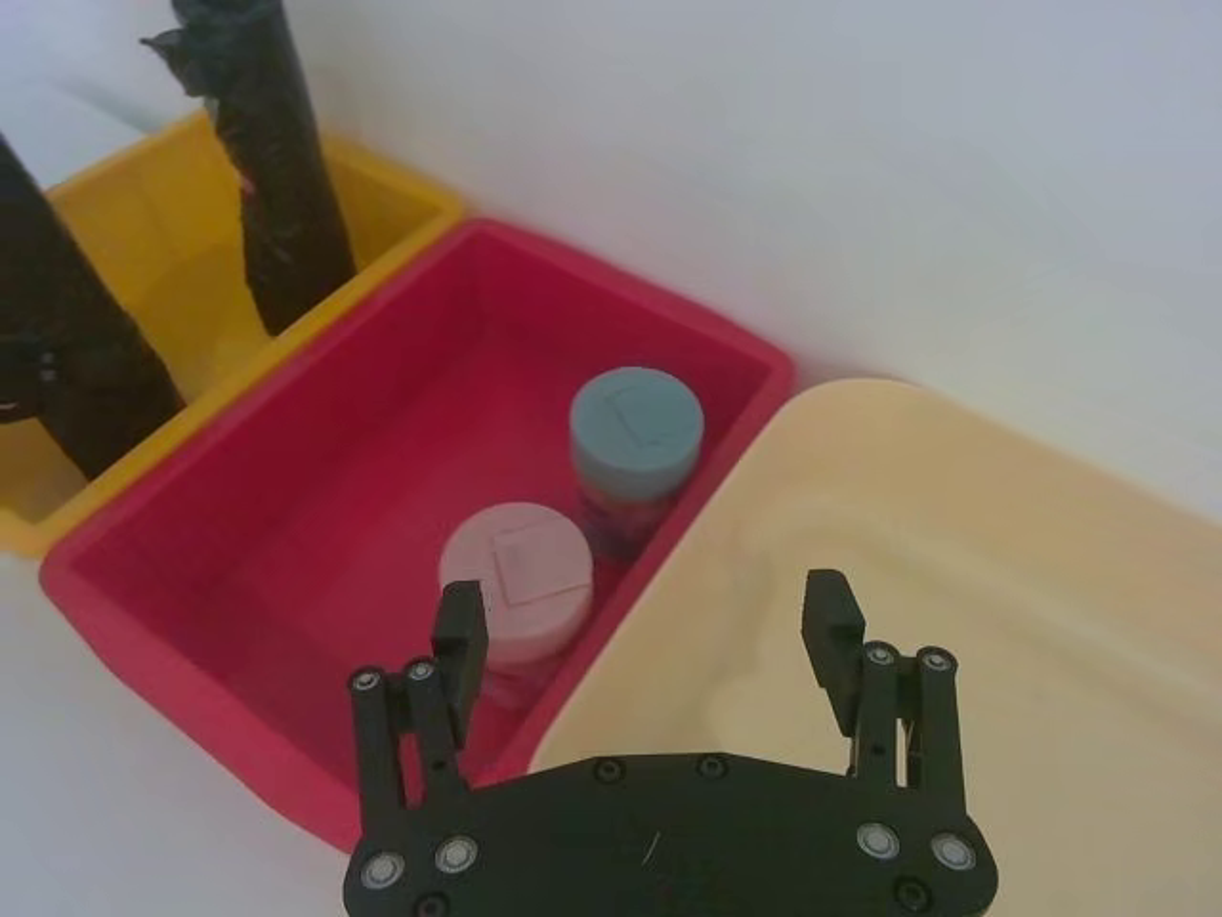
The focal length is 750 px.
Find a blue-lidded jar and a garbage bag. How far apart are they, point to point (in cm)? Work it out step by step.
Blue-lidded jar: at (634, 419), depth ≈ 27.8 cm
Garbage bag: at (231, 56), depth ≈ 28.8 cm
Gap across the image ≈ 21.1 cm
Depth gap = 28.8 − 27.8 = 1.0 cm
Total distance = √(gap across the image² + depth gap²) = √(21.1² + 1.0²) = 21.1 cm
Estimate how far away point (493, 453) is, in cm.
36.6
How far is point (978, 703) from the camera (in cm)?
30.5
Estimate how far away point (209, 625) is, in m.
0.310
